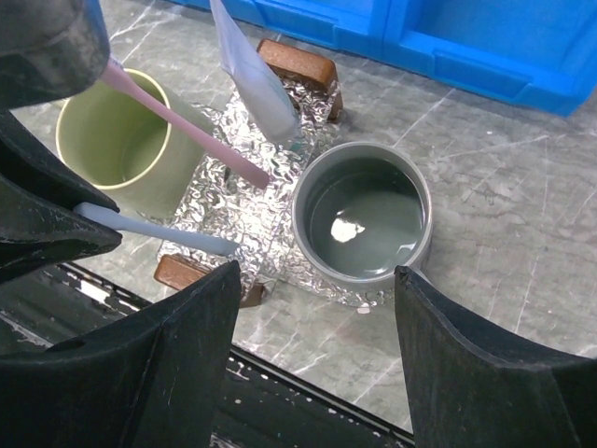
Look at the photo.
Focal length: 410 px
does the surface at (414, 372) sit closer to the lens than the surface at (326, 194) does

Yes

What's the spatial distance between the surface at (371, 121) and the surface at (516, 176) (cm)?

The vector from the surface at (371, 121) to the surface at (516, 176) has a length of 13.0 centimetres.

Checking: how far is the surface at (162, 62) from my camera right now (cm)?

The camera is separated from the surface at (162, 62) by 40.3 centimetres.

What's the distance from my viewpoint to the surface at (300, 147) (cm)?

From where the picture was taken, the surface at (300, 147) is about 29.2 centimetres away.

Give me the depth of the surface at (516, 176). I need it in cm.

The z-distance from the camera to the surface at (516, 176) is 32.0 centimetres.

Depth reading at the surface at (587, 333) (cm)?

The surface at (587, 333) is at a depth of 29.2 centimetres.

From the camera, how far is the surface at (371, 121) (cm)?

Looking through the camera, the surface at (371, 121) is about 35.2 centimetres away.

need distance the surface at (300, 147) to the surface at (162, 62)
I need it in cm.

A straight line from the surface at (300, 147) to the surface at (162, 62) would be 20.2 centimetres long.

